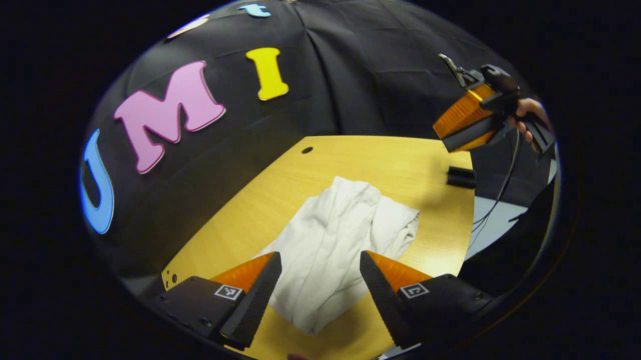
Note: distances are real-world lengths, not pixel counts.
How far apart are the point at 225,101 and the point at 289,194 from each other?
1.387ft

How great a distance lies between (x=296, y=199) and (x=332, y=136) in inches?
17.16

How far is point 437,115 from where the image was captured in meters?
0.631

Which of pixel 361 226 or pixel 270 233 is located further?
pixel 270 233

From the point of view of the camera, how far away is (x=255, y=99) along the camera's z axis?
49.3 cm

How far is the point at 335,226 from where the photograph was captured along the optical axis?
0.738 ft

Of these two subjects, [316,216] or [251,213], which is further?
[251,213]

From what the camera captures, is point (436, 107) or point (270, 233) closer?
point (270, 233)

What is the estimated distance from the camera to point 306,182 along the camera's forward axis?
0.505 metres

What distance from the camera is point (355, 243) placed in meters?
0.209

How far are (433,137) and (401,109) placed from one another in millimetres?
269

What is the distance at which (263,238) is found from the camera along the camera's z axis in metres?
0.368

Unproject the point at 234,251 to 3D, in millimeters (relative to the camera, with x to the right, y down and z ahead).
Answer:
(-233, 211, 350)

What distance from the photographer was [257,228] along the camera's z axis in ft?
1.319

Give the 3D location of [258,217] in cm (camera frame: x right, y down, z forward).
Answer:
(-18.0, 11.5, 43.3)

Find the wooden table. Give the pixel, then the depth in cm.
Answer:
(410,155), 45.8 cm

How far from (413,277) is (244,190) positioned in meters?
0.616

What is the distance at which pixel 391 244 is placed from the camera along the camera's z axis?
0.215m
